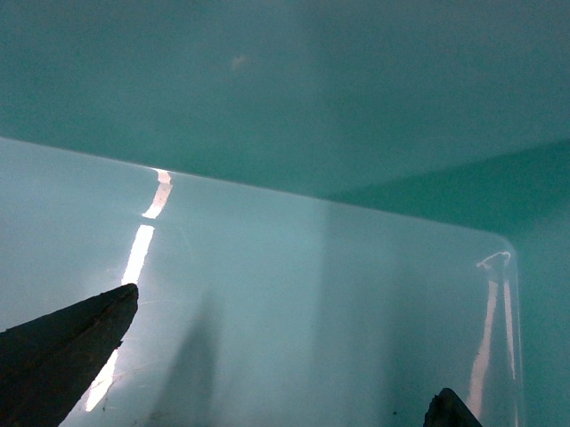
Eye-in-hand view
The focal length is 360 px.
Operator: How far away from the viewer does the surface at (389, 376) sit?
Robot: 12.3 cm
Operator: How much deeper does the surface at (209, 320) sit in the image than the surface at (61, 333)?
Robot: 4.9 cm
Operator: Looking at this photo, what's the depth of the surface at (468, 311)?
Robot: 13.4 cm
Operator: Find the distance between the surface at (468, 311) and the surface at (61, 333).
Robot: 12.9 cm
